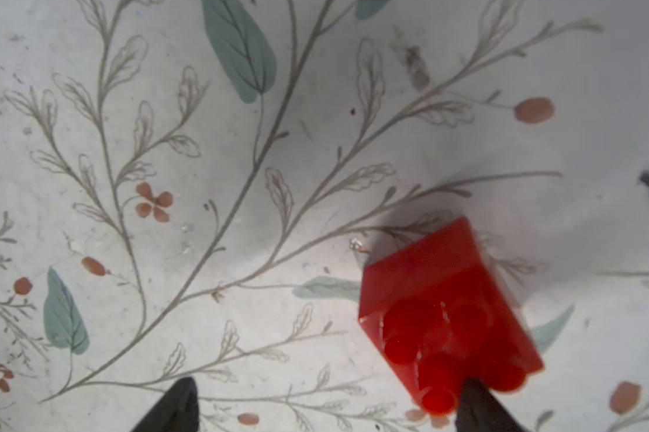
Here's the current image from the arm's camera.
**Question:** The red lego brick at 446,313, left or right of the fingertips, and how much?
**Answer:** For the red lego brick at 446,313: 25 millimeters to the right.

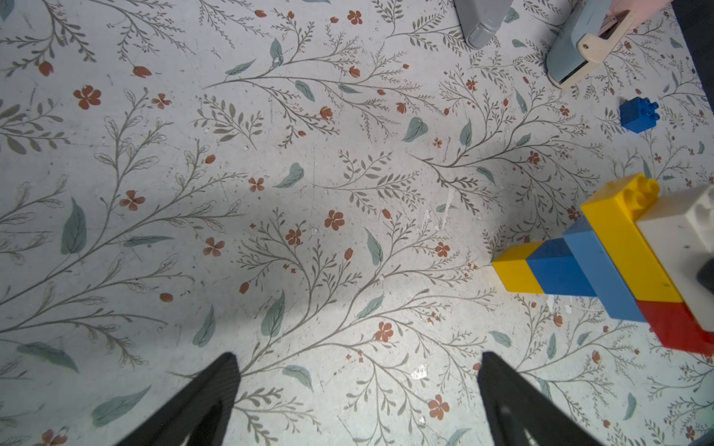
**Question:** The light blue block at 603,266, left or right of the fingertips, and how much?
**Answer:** For the light blue block at 603,266: 158 millimeters to the right.

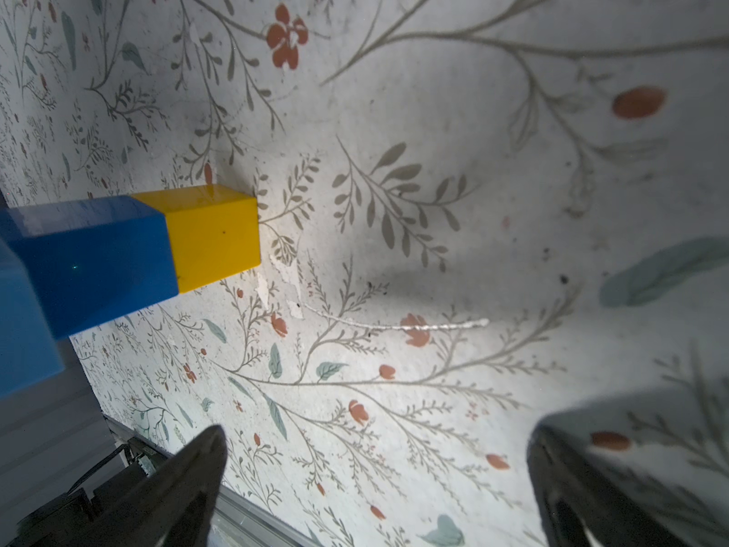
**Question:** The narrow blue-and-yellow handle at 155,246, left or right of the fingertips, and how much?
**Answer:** For the narrow blue-and-yellow handle at 155,246: 83 millimeters to the left.

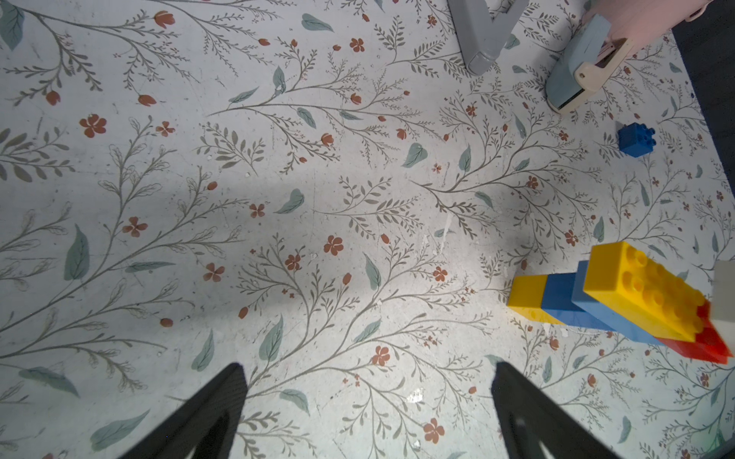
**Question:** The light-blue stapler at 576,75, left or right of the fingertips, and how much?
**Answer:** For the light-blue stapler at 576,75: 244 millimeters to the right.

